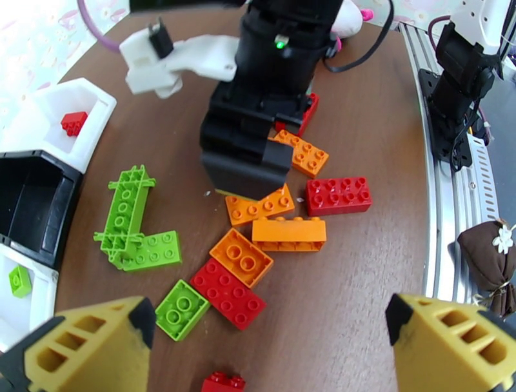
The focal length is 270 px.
**A horizontal line sweeps up the photo from the bottom edge. Which of the green brick at pixel (181, 309) or the orange brick at pixel (242, 210) does it touch first?**
the green brick

**Treated as a south-up map, would the orange brick at pixel (242, 210) lie to the north of the green brick at pixel (181, 309)?**
no

